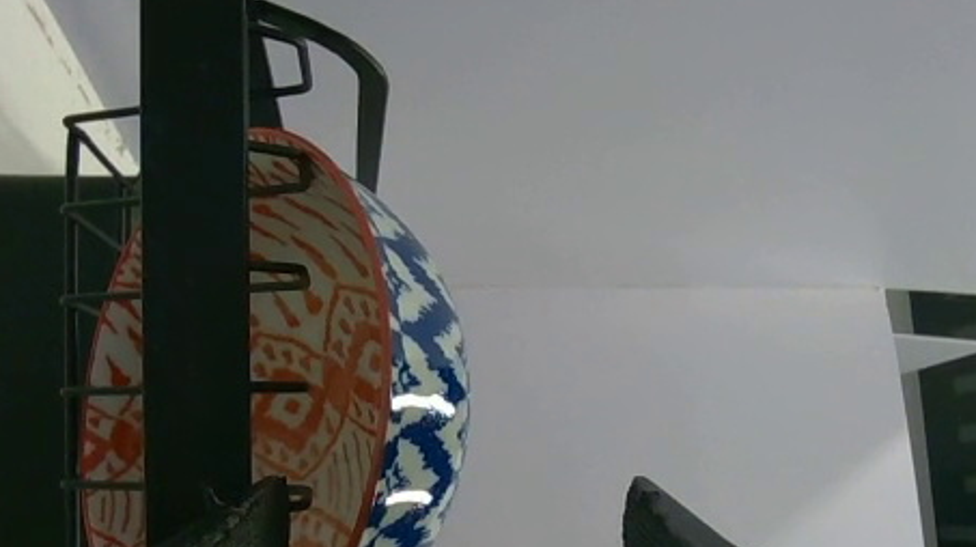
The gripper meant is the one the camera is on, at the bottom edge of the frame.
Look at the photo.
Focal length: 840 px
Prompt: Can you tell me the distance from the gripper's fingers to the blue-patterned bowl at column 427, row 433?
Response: 1.8 centimeters

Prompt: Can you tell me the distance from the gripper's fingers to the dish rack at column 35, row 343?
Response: 21.4 centimeters

